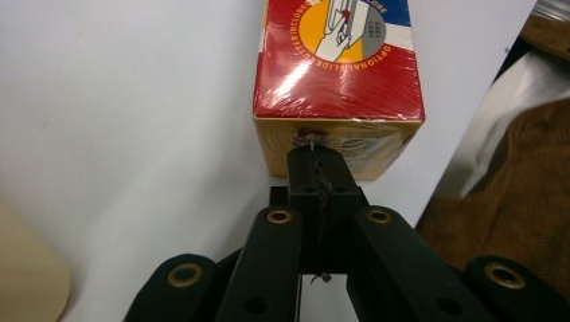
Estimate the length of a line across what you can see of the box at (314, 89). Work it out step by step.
Actual size ≈ 5.4 cm
Opposite edges: (254, 89), (420, 89)
Apparent size = 420 - 254 = 166 px
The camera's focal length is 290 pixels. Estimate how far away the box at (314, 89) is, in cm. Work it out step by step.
Depth = focal length × actual size / apparent size = 290 × 5.4 / 166 = 9.4 cm
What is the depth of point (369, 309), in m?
0.07
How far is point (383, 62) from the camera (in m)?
0.10
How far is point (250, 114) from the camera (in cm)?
15.0
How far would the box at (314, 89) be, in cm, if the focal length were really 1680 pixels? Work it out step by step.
Depth = focal length × actual size / apparent size = 1680 × 5.4 / 166 = 54.7 cm
